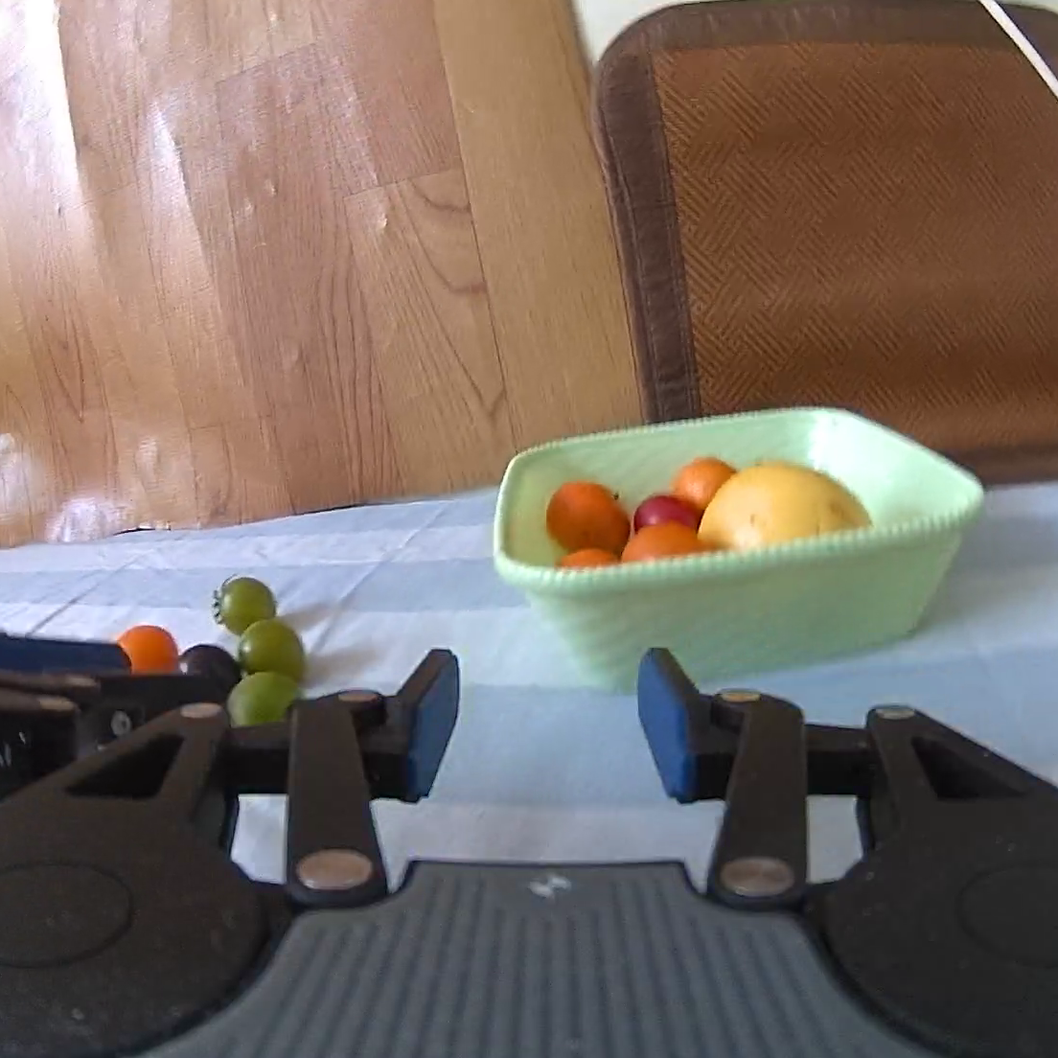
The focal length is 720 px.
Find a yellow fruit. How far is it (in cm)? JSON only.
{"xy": [782, 505], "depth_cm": 21.9}
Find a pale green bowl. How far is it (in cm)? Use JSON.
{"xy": [714, 619], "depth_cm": 21.3}
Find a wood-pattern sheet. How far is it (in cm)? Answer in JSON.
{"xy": [226, 217], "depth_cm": 45.9}
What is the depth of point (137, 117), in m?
0.436
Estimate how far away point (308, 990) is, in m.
0.042
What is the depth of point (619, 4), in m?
0.375
